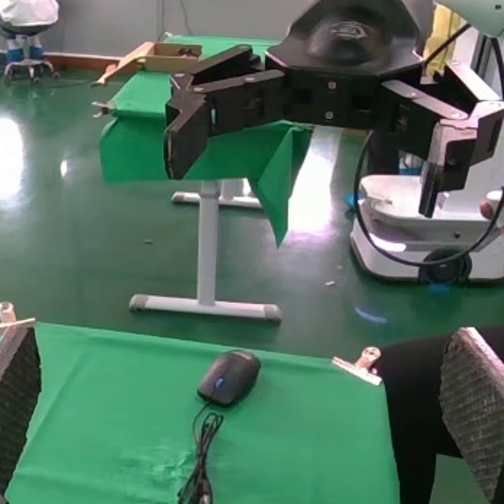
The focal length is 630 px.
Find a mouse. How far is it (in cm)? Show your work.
Position in the image: (229, 380)
Opposite edges: (210, 365), (250, 390)
Size in the image = √((250 − 210)² + (390 − 365)²) = 47 px
Physical size ≈ 6.1 cm
Distance = focal length × physical size ÷ size in the image = 630 × 6.1 ÷ 47 = 81.8 cm
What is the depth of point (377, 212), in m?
2.37
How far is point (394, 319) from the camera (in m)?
2.36
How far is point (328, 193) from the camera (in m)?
3.33
